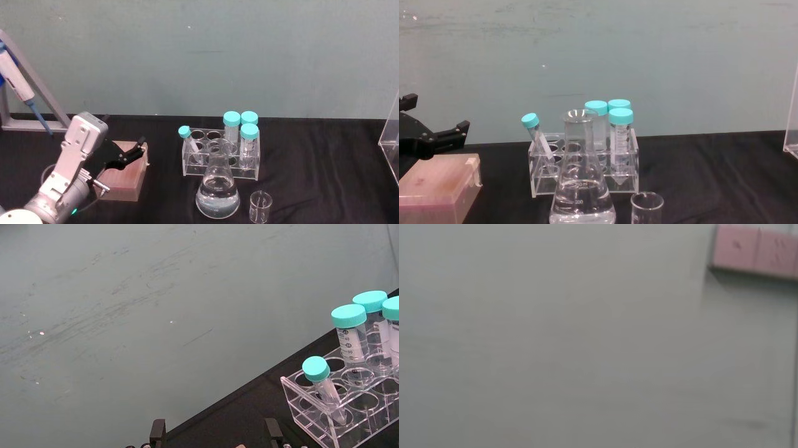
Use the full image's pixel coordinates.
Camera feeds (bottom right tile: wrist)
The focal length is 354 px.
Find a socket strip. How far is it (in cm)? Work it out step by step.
Pixel: (774, 252)
Endpoints: (771, 276), (778, 232)
Apparent span = √((778 − 771)² + (276 − 232)²) = 45 px
Actual span ≈ 8.8 cm
Depth = focal length × actual span ÷ apparent span = 354 × 8.8 ÷ 45 = 69.2 cm
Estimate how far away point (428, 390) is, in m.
0.725
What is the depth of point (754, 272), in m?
0.696
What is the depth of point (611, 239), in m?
0.706
